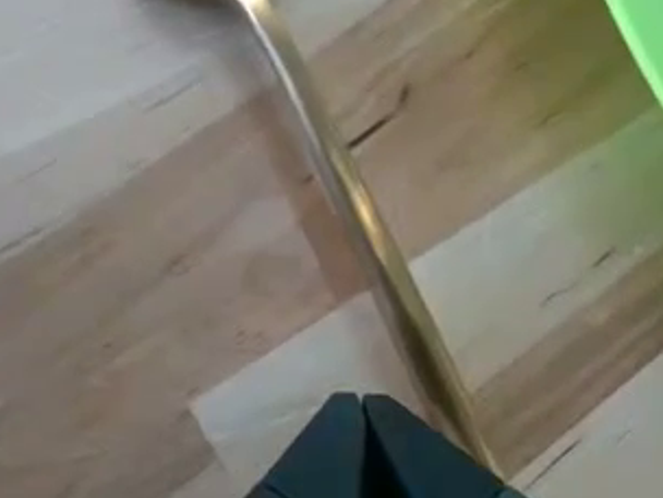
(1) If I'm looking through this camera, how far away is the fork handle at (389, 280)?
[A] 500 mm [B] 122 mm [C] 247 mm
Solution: B
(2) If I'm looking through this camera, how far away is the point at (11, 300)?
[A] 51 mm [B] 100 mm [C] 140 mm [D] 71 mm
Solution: B
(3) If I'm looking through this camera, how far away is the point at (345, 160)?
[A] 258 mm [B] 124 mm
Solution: B
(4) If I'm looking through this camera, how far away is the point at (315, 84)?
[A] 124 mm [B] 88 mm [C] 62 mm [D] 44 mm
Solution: A
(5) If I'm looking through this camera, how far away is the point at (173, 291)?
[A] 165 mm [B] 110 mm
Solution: B
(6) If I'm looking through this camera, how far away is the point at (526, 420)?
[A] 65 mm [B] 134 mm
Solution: B
